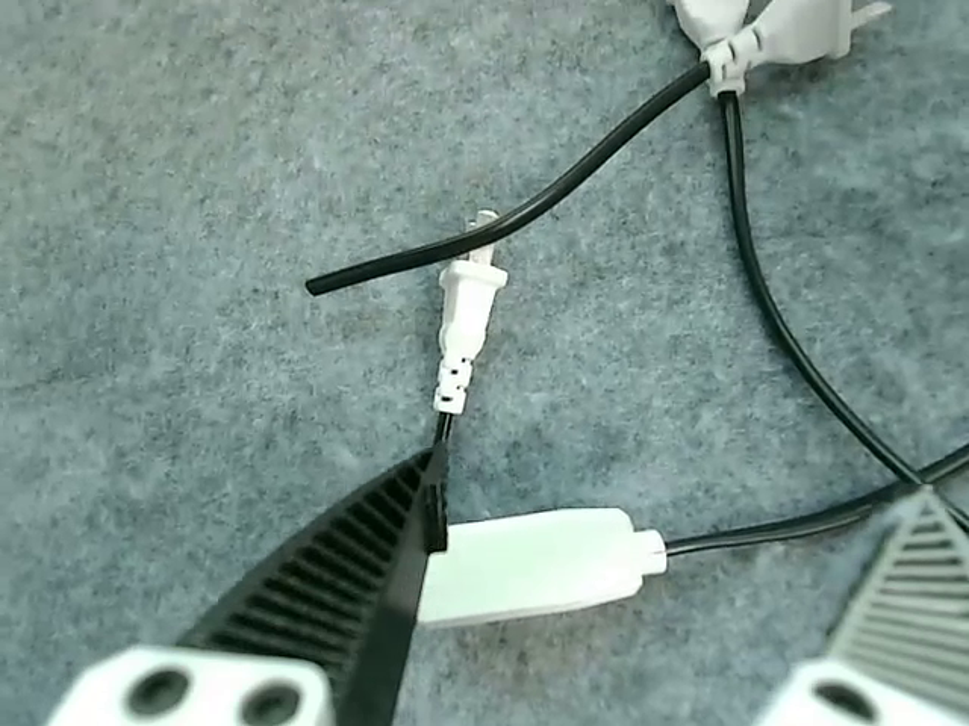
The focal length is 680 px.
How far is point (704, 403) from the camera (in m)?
0.175
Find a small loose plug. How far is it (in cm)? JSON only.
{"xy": [470, 310], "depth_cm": 17.3}
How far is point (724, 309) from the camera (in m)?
0.179
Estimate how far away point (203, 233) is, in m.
0.210
